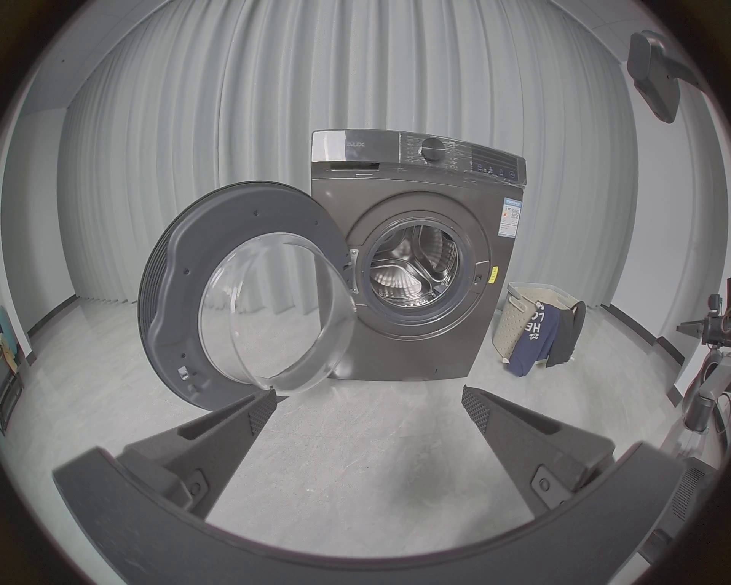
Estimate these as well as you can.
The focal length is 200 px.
**How far away does the surface at [326, 472] sit from the point where this was shot? Tell me briefly.**
Depth: 0.44 meters.

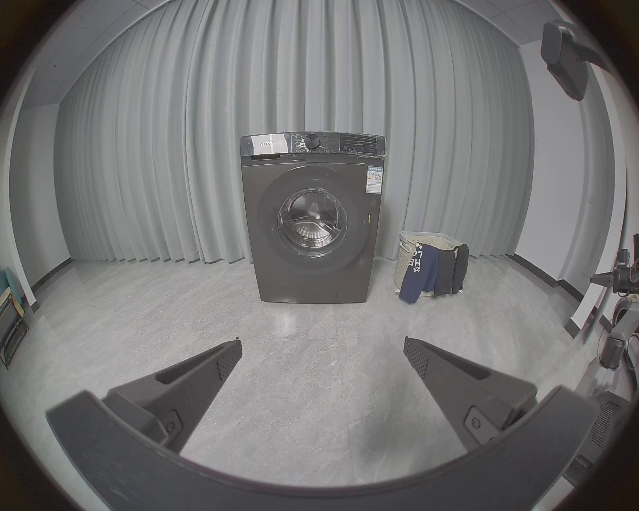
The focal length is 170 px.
**How far away does the surface at [215, 178] sit from the point where this was shot? Tell me briefly.**
Depth: 1.07 meters.

